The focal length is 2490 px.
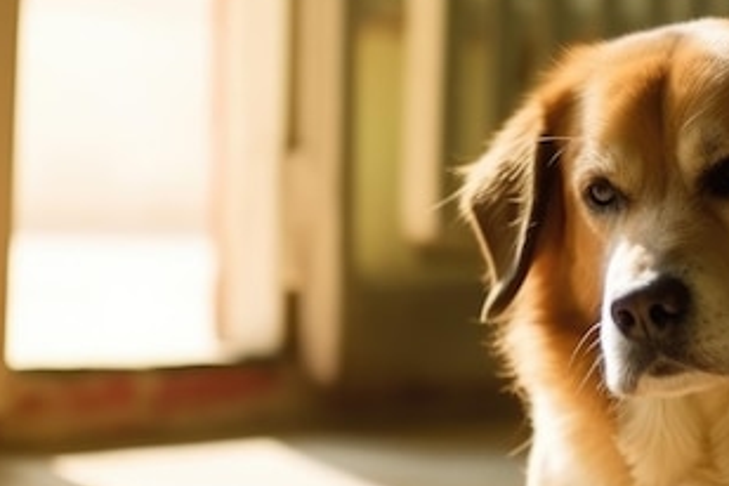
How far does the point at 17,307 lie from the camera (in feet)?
19.9

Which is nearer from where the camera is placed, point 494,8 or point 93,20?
point 494,8

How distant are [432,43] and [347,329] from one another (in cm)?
53

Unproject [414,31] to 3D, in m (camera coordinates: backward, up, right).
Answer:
(-4.49, 0.38, 0.09)

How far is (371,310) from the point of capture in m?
4.50

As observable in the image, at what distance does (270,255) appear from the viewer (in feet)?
14.7

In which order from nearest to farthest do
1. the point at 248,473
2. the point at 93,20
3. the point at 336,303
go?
the point at 248,473 → the point at 336,303 → the point at 93,20

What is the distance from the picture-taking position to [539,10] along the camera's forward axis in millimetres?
4583

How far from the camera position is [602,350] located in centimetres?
226

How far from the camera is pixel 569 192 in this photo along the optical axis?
239 cm

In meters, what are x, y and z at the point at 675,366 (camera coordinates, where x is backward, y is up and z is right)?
(-2.17, -0.11, 0.27)

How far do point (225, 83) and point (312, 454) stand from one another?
0.93 m

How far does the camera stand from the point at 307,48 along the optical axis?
4.45m

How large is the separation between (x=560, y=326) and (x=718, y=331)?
0.28 metres

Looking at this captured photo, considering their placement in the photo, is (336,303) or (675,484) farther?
(336,303)

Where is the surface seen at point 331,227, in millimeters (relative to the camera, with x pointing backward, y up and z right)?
(-4422, 27, -59)

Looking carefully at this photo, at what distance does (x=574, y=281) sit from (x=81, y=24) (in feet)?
18.6

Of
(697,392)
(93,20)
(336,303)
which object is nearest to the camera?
(697,392)

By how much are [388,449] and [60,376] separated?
0.54 metres

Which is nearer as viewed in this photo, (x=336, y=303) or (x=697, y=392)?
(x=697, y=392)

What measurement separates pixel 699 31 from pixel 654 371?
1.18ft

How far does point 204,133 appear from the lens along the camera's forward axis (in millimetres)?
8141

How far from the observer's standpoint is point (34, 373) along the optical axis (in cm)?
401
